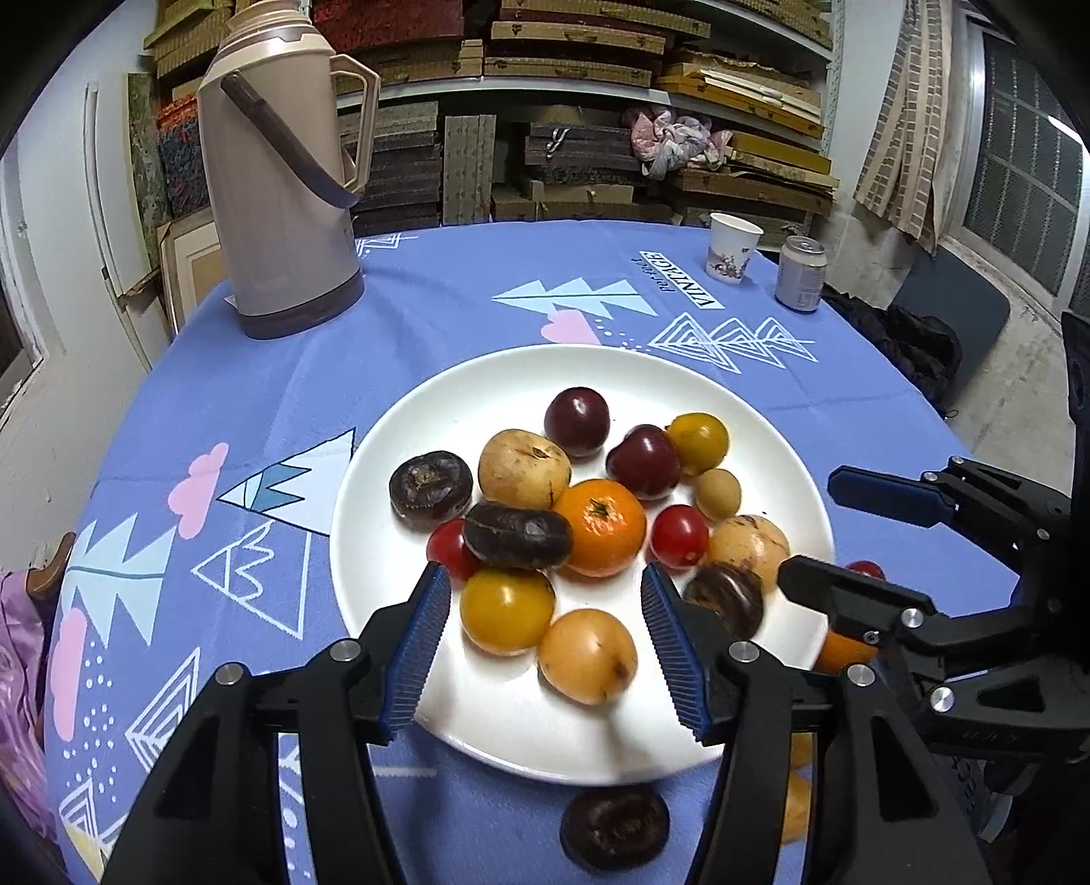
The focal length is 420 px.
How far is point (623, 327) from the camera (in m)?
0.376
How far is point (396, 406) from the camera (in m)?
0.230
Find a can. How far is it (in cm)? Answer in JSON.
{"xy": [800, 278], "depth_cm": 41.4}
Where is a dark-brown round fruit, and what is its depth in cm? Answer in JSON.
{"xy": [603, 815], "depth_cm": 11.4}
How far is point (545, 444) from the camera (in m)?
0.210
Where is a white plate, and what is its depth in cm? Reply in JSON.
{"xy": [486, 704], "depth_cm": 15.0}
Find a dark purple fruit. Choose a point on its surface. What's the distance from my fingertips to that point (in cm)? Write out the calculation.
Where the fingertips would meet: at (545, 572), depth ≈ 13.1 cm
Dark purple fruit: at (645, 462), depth ≈ 20.7 cm
Forward = object depth - fingertip depth = 20.7 - 13.1 = 7.6 cm
Right of the fingertips ≈ 5.0 cm
Down from the fingertips ≈ -3.5 cm
Straight-line distance = √(forward² + right² + down²) = √(7.6² + 5.0² + (-3.5)²) = 9.7 cm
